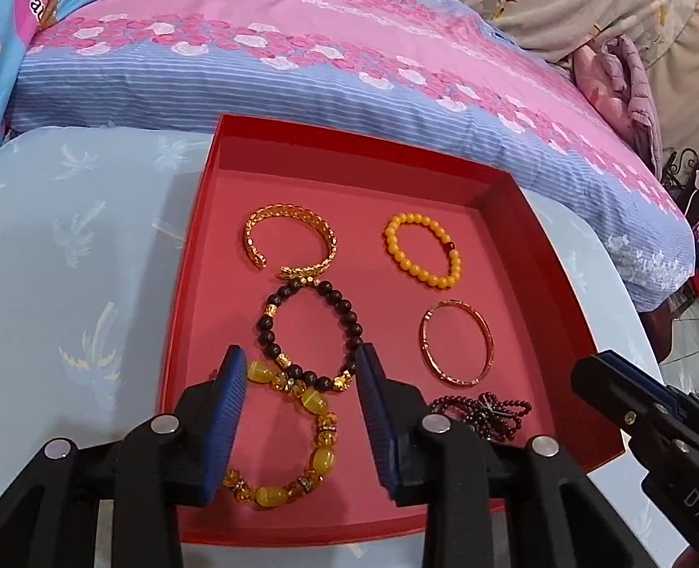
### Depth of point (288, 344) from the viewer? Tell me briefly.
7.7 inches, roughly.

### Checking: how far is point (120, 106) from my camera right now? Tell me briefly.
The camera is 10.6 inches from point (120, 106).

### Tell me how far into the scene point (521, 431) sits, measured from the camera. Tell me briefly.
8.2 inches or so.

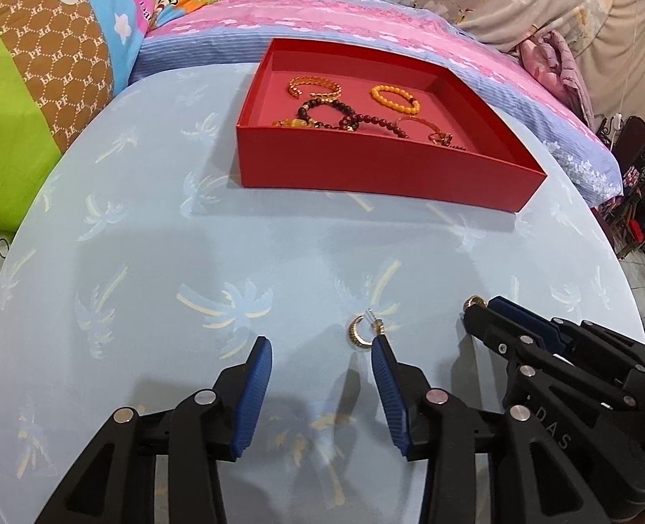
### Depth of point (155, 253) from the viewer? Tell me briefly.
6.0 inches, roughly.

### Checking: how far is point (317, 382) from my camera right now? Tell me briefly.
The camera is 5.0 inches from point (317, 382).

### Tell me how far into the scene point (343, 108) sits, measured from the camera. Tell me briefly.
10.3 inches or so.

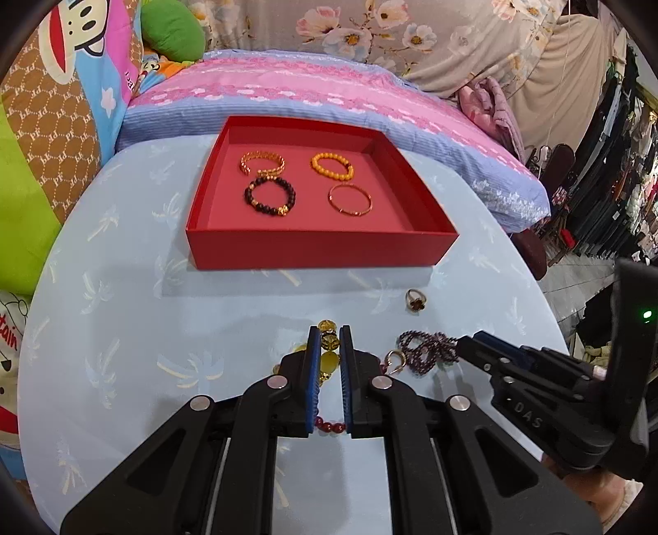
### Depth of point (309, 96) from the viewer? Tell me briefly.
18.0 inches, roughly.

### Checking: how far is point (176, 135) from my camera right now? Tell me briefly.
The camera is 14.0 inches from point (176, 135).

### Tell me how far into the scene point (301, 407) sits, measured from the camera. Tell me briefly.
2.8 inches or so.

